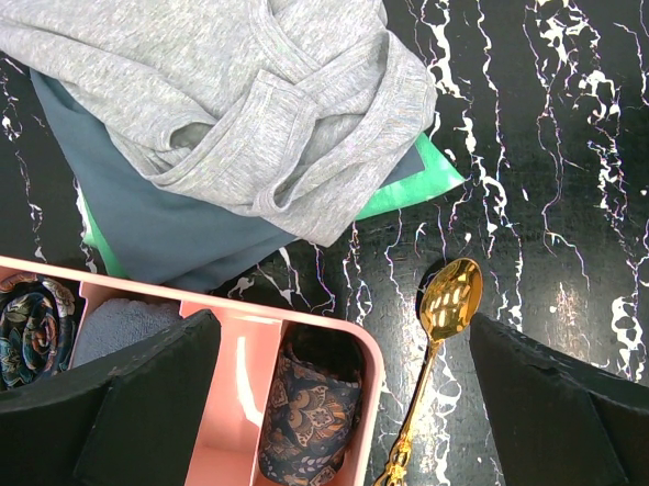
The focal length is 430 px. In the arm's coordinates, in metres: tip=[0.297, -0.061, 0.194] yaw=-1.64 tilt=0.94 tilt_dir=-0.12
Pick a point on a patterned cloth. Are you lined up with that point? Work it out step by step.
Patterned cloth: at (37, 328)
Going straight down, the gripper lands at: (334, 310)
Offset right in the picture ~ -0.195 m
Offset up in the picture ~ -0.012 m
Picture right, in the arm's axes = (cos(yaw), sin(yaw)) = (cos(-1.64), sin(-1.64)) = (-0.069, -0.998)
Picture up, in the arm's axes = (-sin(yaw), cos(yaw)) = (0.998, -0.069)
Move = offset right * picture right + offset up * picture up = -0.195 * (-0.069, -0.998) + (-0.012) * (0.998, -0.069) = (0.001, 0.195) m
Goal = tip + move = (0.297, -0.061) + (0.001, 0.195) = (0.298, 0.134) m
Length of the move = sqrt(0.001**2 + 0.195**2) = 0.195 m
Lined up (within 0.02 m)? 0.195 >= 0.02, so no
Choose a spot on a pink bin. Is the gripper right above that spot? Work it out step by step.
Pink bin: at (223, 468)
Going straight down, the gripper lands at: (334, 310)
Offset right in the picture ~ -0.074 m
Offset up in the picture ~ -0.106 m
Picture right, in the arm's axes = (cos(yaw), sin(yaw)) = (cos(-1.64), sin(-1.64)) = (-0.069, -0.998)
Picture up, in the arm's axes = (-sin(yaw), cos(yaw)) = (0.998, -0.069)
Move = offset right * picture right + offset up * picture up = -0.074 * (-0.069, -0.998) + (-0.106) * (0.998, -0.069) = (-0.101, 0.081) m
Goal = tip + move = (0.297, -0.061) + (-0.101, 0.081) = (0.196, 0.020) m
Length of the move = sqrt((-0.101)**2 + 0.081**2) = 0.129 m
Lined up (within 0.02 m)? 0.129 >= 0.02, so no
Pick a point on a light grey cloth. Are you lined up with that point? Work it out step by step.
Light grey cloth: at (123, 323)
Going straight down, the gripper lands at: (334, 310)
Offset right in the picture ~ -0.123 m
Offset up in the picture ~ -0.007 m
Picture right, in the arm's axes = (cos(yaw), sin(yaw)) = (cos(-1.64), sin(-1.64)) = (-0.069, -0.998)
Picture up, in the arm's axes = (-sin(yaw), cos(yaw)) = (0.998, -0.069)
Move = offset right * picture right + offset up * picture up = -0.123 * (-0.069, -0.998) + (-0.007) * (0.998, -0.069) = (0.002, 0.123) m
Goal = tip + move = (0.297, -0.061) + (0.002, 0.123) = (0.299, 0.062) m
Length of the move = sqrt(0.002**2 + 0.123**2) = 0.123 m
Lined up (within 0.02 m)? 0.123 >= 0.02, so no
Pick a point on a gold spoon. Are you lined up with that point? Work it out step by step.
Gold spoon: at (452, 295)
Going straight down, the gripper lands at: (334, 310)
Offset right in the picture ~ 0.084 m
Offset up in the picture ~ 0.012 m
Picture right, in the arm's axes = (cos(yaw), sin(yaw)) = (cos(-1.64), sin(-1.64)) = (-0.069, -0.998)
Picture up, in the arm's axes = (-sin(yaw), cos(yaw)) = (0.998, -0.069)
Move = offset right * picture right + offset up * picture up = 0.084 * (-0.069, -0.998) + 0.012 * (0.998, -0.069) = (0.006, -0.085) m
Goal = tip + move = (0.297, -0.061) + (0.006, -0.085) = (0.303, -0.146) m
Length of the move = sqrt(0.006**2 + (-0.085)**2) = 0.085 m
Lined up (within 0.02 m)? 0.085 >= 0.02, so no
